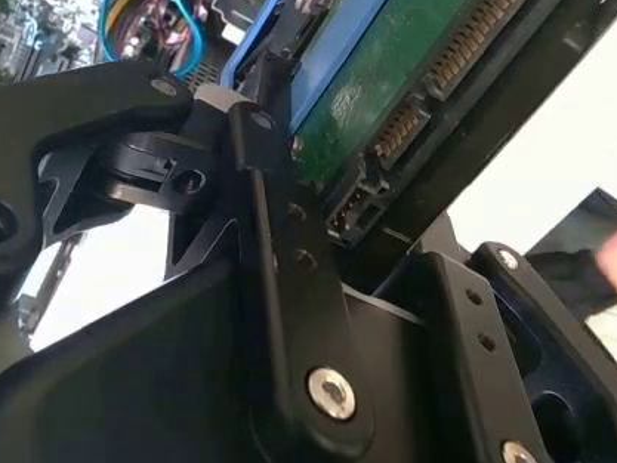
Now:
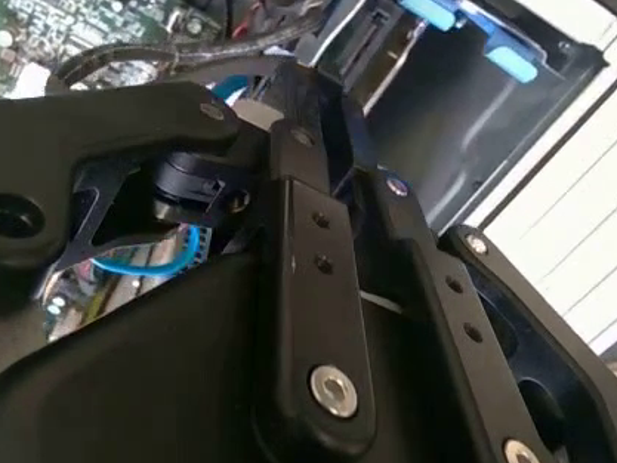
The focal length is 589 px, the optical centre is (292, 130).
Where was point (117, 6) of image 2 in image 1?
out of view
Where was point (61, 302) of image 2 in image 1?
hidden
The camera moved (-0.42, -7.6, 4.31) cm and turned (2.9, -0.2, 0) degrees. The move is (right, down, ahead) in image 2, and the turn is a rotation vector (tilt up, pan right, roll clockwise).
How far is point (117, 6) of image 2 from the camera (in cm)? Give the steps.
Same point in image 1: out of view, so can't triangulate
Estimated depth ≈ 30.8 cm
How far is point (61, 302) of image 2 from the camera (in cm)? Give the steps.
Same point in image 1: hidden, so can't triangulate
Estimated depth ≈ 39.5 cm
